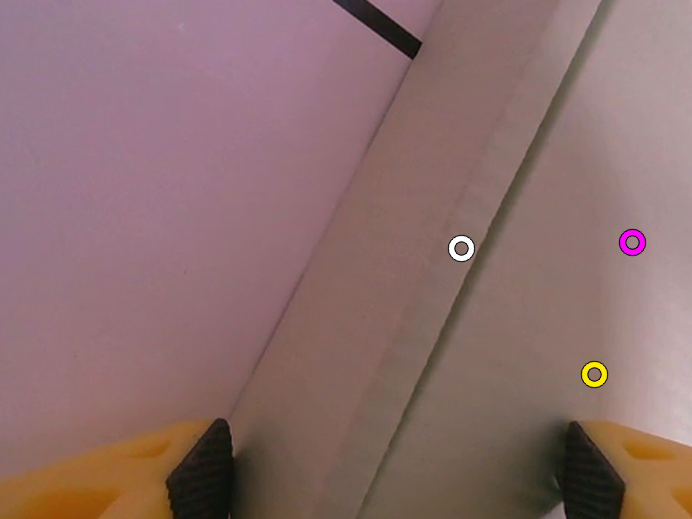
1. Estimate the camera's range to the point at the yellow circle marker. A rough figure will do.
Around 9 cm.
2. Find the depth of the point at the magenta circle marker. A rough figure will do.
Around 9 cm.
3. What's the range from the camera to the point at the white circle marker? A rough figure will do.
Around 8 cm.
